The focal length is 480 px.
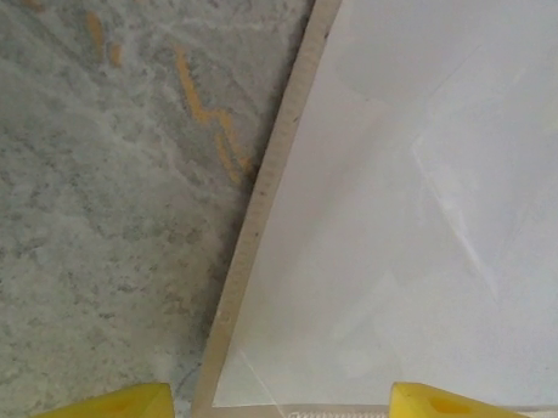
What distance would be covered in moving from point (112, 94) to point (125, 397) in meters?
0.051

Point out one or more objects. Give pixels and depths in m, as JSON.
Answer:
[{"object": "white sheet", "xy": [462, 179], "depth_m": 0.121}, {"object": "open tan folder", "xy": [242, 265], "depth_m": 0.097}]

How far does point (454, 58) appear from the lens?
0.109 m

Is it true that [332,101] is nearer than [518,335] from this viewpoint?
Yes

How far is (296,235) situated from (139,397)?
0.144ft

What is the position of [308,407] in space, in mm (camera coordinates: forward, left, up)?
(117, -7, -49)

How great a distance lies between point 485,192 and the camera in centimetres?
12.7

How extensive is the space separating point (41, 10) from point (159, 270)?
1.82 inches

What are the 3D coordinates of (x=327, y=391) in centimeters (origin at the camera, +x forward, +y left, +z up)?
(11.8, -1.2, -4.6)

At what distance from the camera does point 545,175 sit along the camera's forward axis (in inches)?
5.42

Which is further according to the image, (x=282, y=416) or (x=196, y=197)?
(x=282, y=416)

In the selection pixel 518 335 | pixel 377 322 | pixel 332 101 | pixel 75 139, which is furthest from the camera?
pixel 518 335

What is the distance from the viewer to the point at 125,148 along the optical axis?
8.0 centimetres

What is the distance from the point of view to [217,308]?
97 mm

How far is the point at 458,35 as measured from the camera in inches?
4.27

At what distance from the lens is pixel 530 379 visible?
16.6cm

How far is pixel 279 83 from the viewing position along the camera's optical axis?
0.297 feet
